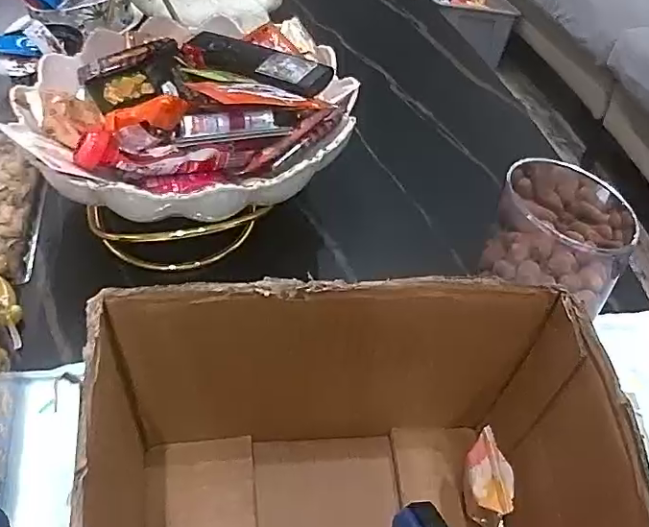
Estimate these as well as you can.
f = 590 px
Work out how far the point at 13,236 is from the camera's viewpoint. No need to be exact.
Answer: 45 centimetres
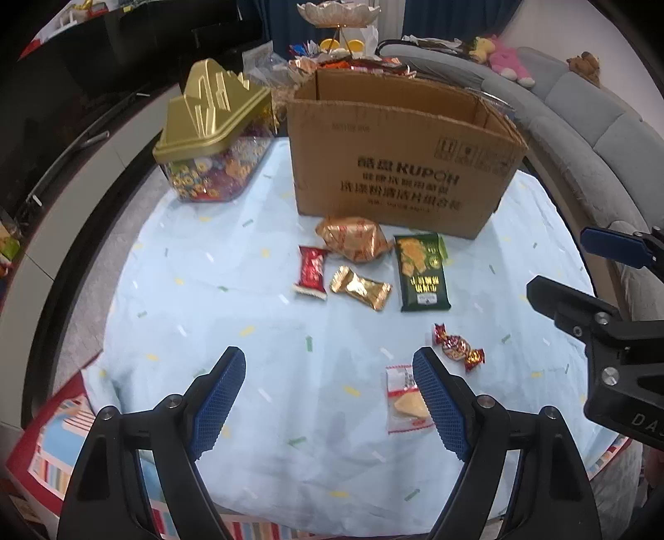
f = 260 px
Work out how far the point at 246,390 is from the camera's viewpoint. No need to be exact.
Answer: 21 centimetres
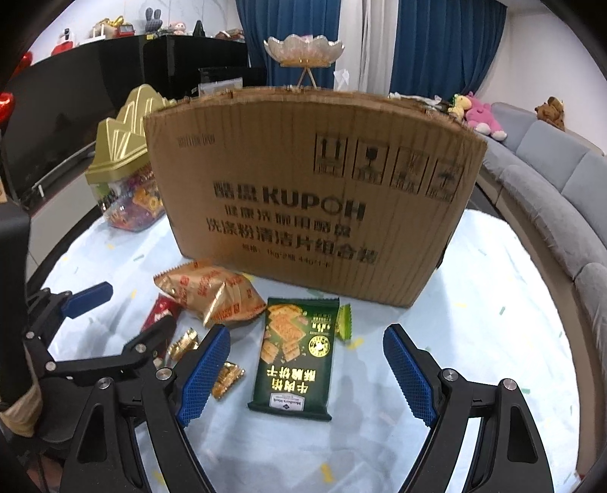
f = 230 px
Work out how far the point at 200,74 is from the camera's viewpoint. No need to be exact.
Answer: 107 centimetres
